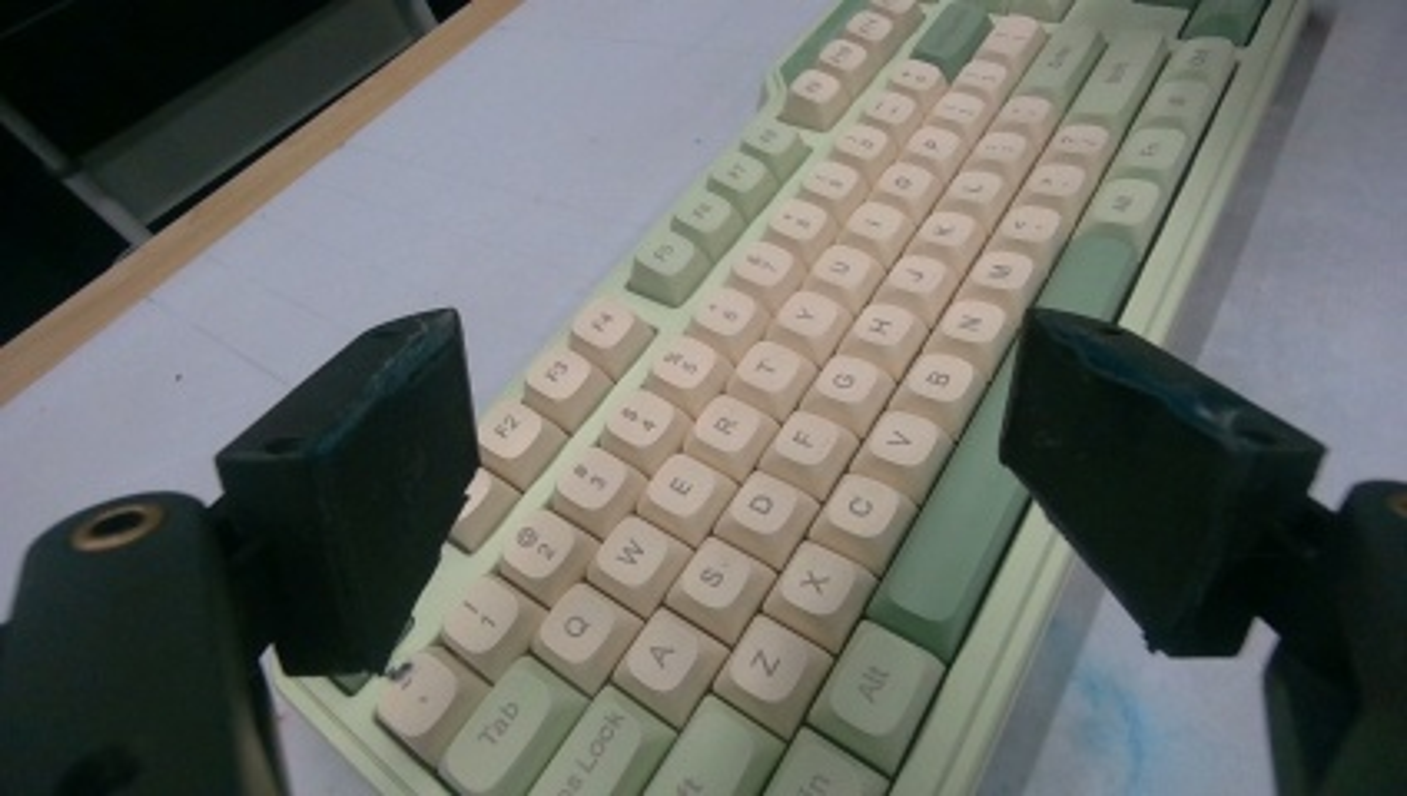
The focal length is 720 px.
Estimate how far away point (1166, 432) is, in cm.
7.5
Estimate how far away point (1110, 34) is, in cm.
23.4
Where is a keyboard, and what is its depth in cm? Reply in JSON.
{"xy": [744, 588], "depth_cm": 14.7}
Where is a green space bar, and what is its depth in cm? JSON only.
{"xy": [930, 588], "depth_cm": 14.0}
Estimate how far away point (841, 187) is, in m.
0.210
